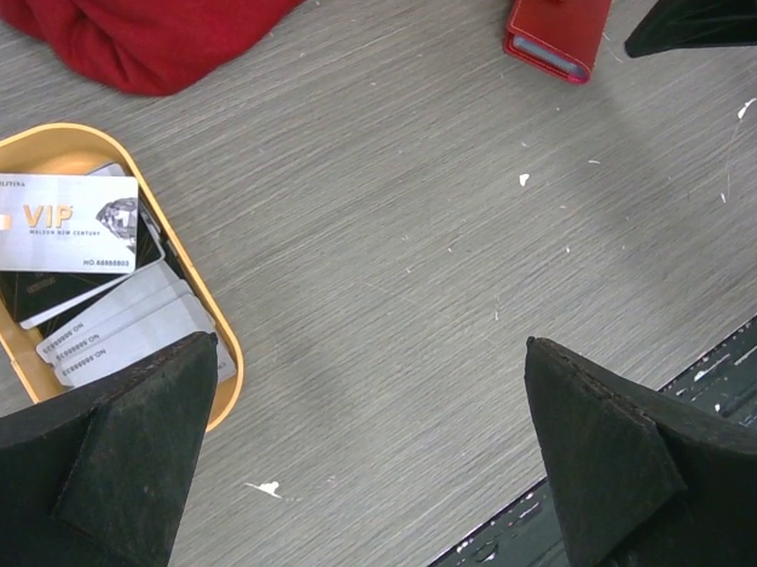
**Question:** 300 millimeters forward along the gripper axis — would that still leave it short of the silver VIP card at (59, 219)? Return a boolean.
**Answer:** False

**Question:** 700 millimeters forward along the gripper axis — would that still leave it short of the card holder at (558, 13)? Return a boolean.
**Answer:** False

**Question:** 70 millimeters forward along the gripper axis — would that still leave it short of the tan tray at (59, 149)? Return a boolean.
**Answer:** True

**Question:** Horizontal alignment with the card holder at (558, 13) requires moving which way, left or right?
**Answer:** right

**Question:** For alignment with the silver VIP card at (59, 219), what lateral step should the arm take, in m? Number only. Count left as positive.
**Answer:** +0.173

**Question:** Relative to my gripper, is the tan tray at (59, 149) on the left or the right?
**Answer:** left

